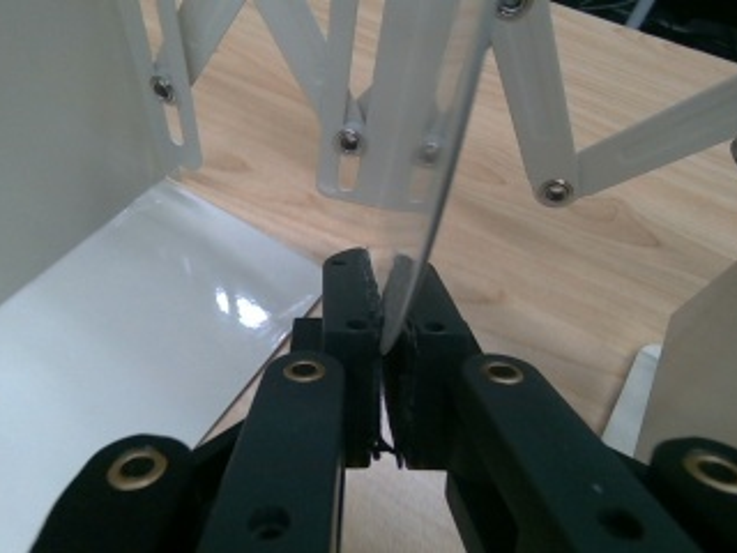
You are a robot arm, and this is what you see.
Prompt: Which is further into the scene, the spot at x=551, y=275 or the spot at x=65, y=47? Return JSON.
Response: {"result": "spot at x=551, y=275"}

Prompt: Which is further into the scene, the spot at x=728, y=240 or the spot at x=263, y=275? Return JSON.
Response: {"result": "spot at x=728, y=240"}

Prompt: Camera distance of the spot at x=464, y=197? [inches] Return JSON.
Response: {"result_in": 8}

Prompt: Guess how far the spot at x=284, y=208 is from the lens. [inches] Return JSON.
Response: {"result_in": 8}

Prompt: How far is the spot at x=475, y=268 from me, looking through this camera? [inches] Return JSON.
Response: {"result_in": 8}

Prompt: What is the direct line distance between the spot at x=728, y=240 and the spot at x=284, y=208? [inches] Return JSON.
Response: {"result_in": 7}

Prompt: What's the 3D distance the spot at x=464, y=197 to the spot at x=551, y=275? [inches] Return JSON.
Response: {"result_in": 2}

